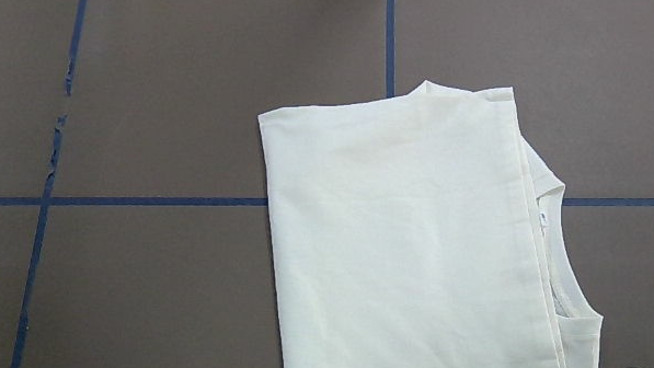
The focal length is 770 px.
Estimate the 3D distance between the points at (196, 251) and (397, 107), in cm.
28.8
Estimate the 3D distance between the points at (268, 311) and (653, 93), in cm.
54.5
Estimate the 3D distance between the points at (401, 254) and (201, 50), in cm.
38.3
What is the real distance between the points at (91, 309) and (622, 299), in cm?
59.2
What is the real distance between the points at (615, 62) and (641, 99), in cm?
6.2
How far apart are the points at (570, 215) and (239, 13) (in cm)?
49.9
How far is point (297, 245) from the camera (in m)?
0.860
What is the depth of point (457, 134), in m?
0.925
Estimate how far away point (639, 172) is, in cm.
91.6
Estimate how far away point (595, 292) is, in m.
0.858
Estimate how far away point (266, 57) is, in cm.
97.4
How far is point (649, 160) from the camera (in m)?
0.927
